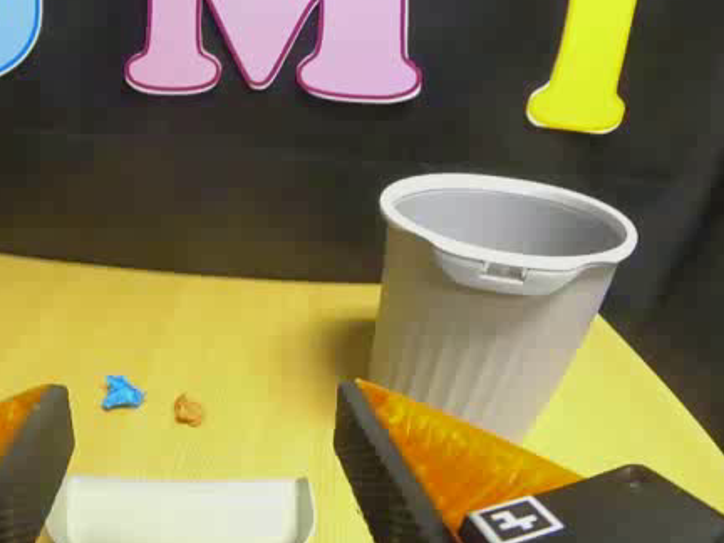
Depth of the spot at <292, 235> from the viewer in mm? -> Approx. 753 millimeters
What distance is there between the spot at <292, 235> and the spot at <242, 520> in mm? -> Approx. 466 millimeters
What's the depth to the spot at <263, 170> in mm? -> Approx. 686 millimeters
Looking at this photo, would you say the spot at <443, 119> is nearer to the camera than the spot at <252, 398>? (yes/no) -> No
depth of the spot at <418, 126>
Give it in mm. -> Approx. 686 millimeters
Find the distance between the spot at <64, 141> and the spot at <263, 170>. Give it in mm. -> Approx. 277 millimeters
